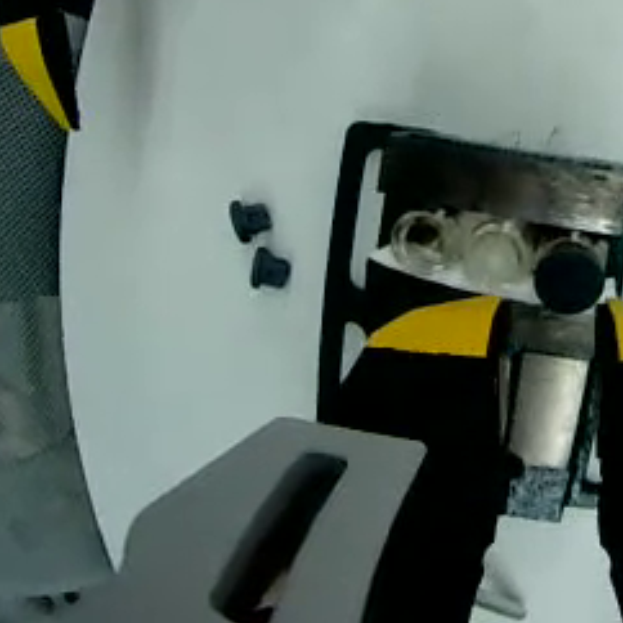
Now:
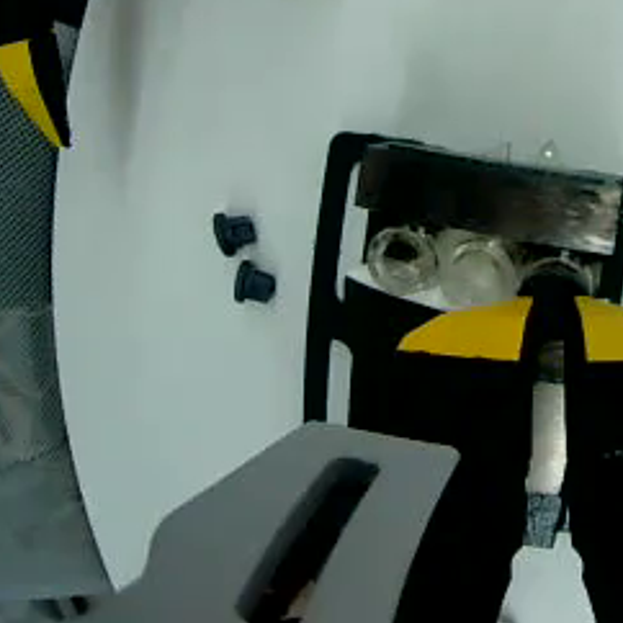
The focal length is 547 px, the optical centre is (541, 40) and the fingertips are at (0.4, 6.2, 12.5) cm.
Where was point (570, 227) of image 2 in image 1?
[581, 210]
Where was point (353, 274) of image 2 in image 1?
[376, 256]
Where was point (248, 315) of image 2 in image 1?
[263, 300]
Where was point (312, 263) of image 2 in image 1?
[328, 249]
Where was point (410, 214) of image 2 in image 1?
[431, 198]
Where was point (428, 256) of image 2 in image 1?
[449, 237]
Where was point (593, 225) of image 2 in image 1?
[602, 208]
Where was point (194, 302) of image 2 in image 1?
[207, 289]
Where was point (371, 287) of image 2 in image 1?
[395, 268]
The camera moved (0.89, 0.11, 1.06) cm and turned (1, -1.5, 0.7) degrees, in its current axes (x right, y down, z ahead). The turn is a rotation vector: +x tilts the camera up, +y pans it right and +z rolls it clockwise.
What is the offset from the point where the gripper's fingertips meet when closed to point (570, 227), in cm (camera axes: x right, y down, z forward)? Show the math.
Match in image 1: (581, 210)
Lens distortion: small
Corrected for the turn = (581, 210) rotated by (-1, 1.5, -0.7) degrees = (598, 220)
Shift in x = 598 - 570 = 28 px
Pixels from centre = 598 - 541 = 57 px
Depth = (focal length * move right - pixels from centre * move ahead) / shift = (547 * 0.89 - 57 * 1.06) / 28 = (486.83 - 60.42) / 28 = 426.41 / 28 = 15.2 cm
Right of the camera: about 0.8 cm
Down from the camera: about 5.4 cm
From the fingertips = (right, down, depth) - fingertips = (0.8, 5.4, 15.2) - (0.4, 6.2, 12.5) = (0.4, -0.8, 2.7) cm
Between the fingers? no
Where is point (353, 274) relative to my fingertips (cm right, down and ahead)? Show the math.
Match in image 1: (376, 256)
Lens distortion: too large to triangulate
Depth: about 14.7 cm
Right of the camera: about -5.7 cm
Down from the camera: about 7.0 cm
From the fingertips = (right, down, depth) - fingertips = (-5.7, 7.0, 14.7) - (0.4, 6.2, 12.5) = (-6.1, 0.8, 2.2) cm
Between the fingers? no
